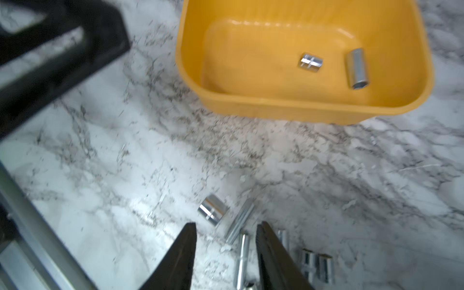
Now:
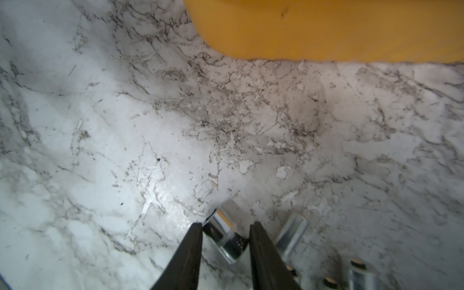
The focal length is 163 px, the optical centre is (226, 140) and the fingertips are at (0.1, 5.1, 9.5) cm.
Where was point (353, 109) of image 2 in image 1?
[283, 145]
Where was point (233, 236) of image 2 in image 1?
[214, 213]
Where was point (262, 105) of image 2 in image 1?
[233, 140]
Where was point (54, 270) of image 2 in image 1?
[99, 238]
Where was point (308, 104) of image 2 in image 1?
[258, 140]
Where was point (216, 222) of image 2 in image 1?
[204, 206]
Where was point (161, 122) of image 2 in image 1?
[174, 147]
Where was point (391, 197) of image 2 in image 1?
[301, 193]
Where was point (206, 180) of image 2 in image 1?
[199, 182]
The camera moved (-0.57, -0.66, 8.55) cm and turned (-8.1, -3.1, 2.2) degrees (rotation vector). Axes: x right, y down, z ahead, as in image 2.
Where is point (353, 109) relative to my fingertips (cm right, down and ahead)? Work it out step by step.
Same point in image 1: (283, 145)
Lens distortion: small
Corrected for the turn = (283, 145) rotated by (8.1, 3.1, -2.2) degrees = (293, 119)
Parallax in x = 293 - 353 = -60 px
Pixels from centre = 293 - 226 = 67 px
Depth = (focal length * move right - pixels from centre * move ahead) / parallax = (163 * (-0.57) - 67 * 8.55) / (-60) = (-92.91 - 572.85) / (-60) = -665.76 / (-60) = 11.1 cm
Right of the camera = (x - centre x) * depth / focal length = (353 - 226) * 11.1 / 163 = 8.6 cm
Down from the camera = (y - centre y) * depth / focal length = (109 - 140) * 11.1 / 163 = -2.1 cm
From the fingertips = (right, down, depth) - fingertips = (8.6, -2.1, 11.1) - (0.1, 5.1, 9.5) = (8.5, -7.2, 1.6) cm
Between the fingers? no
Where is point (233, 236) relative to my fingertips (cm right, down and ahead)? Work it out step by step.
Same point in image 1: (214, 213)
Lens distortion: small
Corrected for the turn = (214, 213) rotated by (8.1, 3.1, -2.2) degrees = (225, 187)
Parallax in y = 187 - 236 = -49 px
Pixels from centre = 187 - 140 = 47 px
Depth = (focal length * move down - pixels from centre * move ahead) / parallax = (163 * (-0.66) - 47 * 8.55) / (-49) = (-107.58 - 401.85) / (-49) = -509.43 / (-49) = 10.4 cm
Right of the camera: about 0.5 cm
Down from the camera: about 5.7 cm
From the fingertips = (right, down, depth) - fingertips = (0.5, 5.7, 10.4) - (0.1, 5.1, 9.5) = (0.4, 0.6, 0.9) cm
Between the fingers? yes
